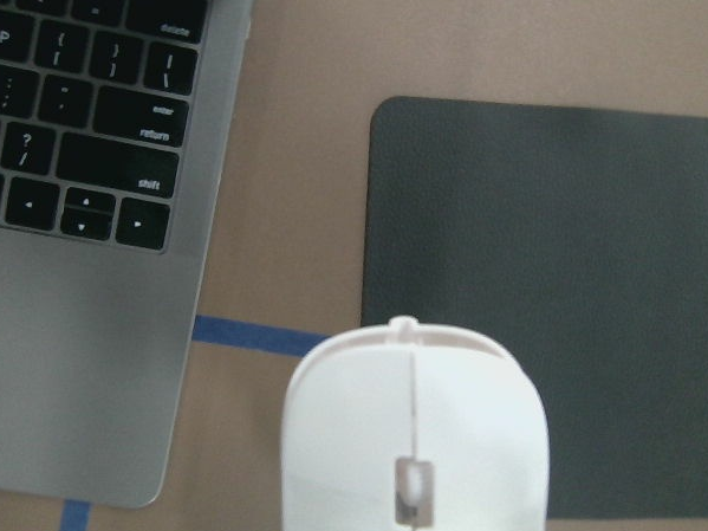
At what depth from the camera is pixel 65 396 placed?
20.0cm

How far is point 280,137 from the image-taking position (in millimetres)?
206

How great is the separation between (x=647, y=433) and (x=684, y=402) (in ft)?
0.07

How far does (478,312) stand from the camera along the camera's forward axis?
21.3 centimetres

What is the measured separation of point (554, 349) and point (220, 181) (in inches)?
5.65

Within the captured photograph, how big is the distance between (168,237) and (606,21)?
0.621 feet

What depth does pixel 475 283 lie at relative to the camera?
21.3 centimetres

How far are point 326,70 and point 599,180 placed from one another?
0.11 metres

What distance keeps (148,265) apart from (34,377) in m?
0.06

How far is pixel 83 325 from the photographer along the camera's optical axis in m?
0.20

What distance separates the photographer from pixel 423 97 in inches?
8.27

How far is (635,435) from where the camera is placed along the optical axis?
21.6 centimetres

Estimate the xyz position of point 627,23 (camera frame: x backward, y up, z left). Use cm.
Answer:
(-21.5, 9.6, -10.8)

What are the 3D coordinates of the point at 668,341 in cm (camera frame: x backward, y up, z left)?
(-21.7, -3.0, -12.5)

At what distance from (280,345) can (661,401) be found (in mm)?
153

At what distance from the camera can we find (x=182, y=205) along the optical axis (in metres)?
0.21

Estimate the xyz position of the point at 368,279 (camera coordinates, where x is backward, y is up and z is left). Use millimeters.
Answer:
(-211, -5, -5)

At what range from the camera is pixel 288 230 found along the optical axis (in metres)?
0.21
